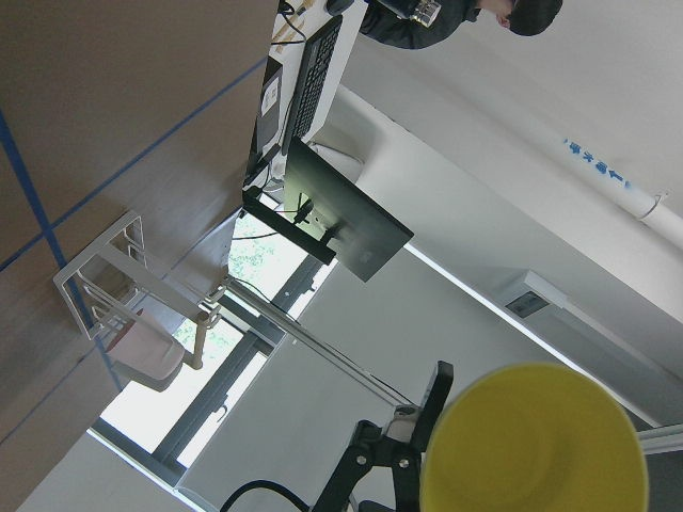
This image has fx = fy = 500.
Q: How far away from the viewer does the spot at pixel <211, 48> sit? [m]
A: 0.582
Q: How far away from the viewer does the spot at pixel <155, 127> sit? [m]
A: 0.583
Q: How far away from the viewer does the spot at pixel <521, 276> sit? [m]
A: 2.610
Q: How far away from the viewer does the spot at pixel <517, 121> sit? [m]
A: 2.392
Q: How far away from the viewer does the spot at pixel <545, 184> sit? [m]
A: 2.392
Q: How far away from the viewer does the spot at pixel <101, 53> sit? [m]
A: 0.430
